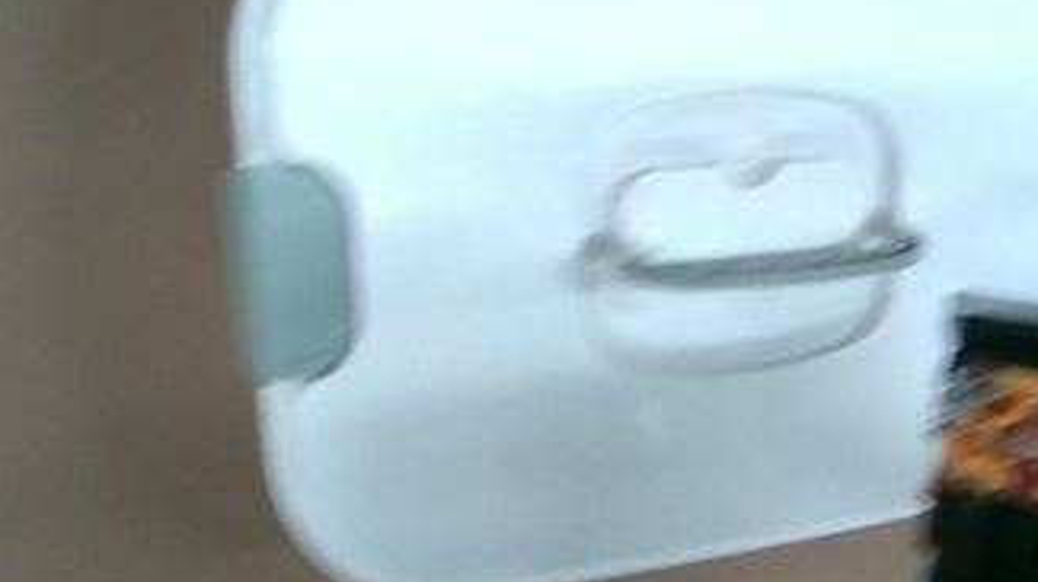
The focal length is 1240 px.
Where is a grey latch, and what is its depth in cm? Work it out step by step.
Location: (285, 212)
Edge pixels: (280, 163), (301, 379)
Apparent size = sqrt((301 - 280)^2 + (379 - 163)^2) = 217 px
Physical size ≈ 6.4 cm
Depth = focal length * physical size / apparent size = 1240 * 6.4 / 217 = 36.6 cm
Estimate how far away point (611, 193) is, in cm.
40.4
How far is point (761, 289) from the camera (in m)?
0.435
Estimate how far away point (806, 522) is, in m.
0.466
